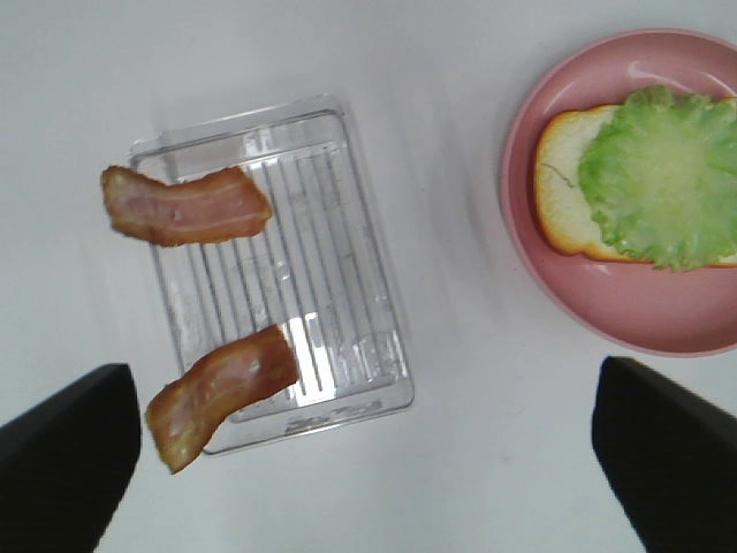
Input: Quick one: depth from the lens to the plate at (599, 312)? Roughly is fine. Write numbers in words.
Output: Thirty-seven centimetres
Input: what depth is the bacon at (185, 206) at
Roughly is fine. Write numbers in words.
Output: Thirty-eight centimetres
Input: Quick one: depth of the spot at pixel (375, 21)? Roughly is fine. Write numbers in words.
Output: Forty centimetres
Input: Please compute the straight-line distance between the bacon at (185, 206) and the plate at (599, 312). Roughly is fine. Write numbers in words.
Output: Twenty-eight centimetres
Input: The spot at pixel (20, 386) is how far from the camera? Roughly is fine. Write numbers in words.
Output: Thirty-eight centimetres
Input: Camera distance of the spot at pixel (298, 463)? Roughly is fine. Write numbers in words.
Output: Thirty-eight centimetres
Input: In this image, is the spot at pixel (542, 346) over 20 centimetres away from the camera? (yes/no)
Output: Yes
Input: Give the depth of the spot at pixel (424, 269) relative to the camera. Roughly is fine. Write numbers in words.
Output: Thirty-nine centimetres
